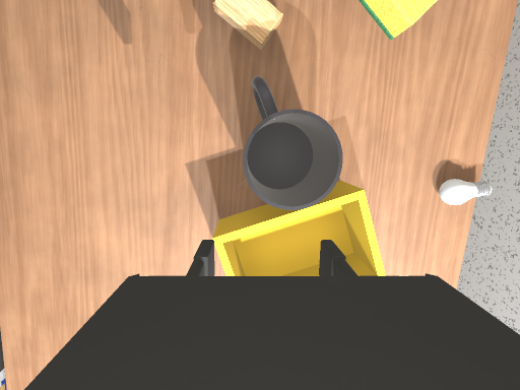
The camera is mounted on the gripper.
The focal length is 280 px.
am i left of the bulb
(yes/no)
yes

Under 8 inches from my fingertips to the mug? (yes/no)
yes

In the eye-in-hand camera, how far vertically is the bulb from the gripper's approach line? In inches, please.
up: 0.6

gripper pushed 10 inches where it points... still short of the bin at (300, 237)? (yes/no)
no

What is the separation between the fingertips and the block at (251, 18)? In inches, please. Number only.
8.8

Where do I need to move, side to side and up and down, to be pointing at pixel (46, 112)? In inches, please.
left: 8.7; up: 3.8

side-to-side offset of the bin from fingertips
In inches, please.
right: 1.8

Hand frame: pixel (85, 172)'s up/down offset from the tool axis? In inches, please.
up: 1.4

